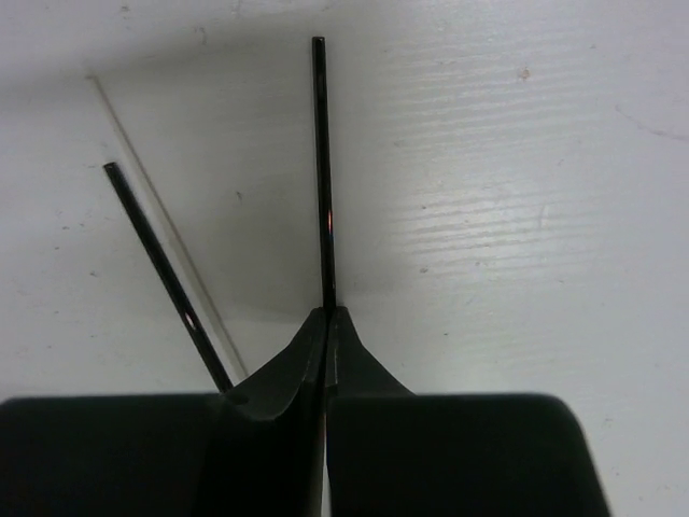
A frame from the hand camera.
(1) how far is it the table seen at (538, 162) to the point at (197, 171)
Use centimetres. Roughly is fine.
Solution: about 10 centimetres
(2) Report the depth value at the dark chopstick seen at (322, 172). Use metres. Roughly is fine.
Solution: about 0.13 metres
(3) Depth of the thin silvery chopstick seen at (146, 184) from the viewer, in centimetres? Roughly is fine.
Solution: about 13 centimetres
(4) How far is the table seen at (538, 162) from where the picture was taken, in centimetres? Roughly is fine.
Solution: about 12 centimetres
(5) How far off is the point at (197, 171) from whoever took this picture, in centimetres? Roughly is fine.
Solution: about 13 centimetres
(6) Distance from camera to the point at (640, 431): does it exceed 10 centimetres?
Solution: yes
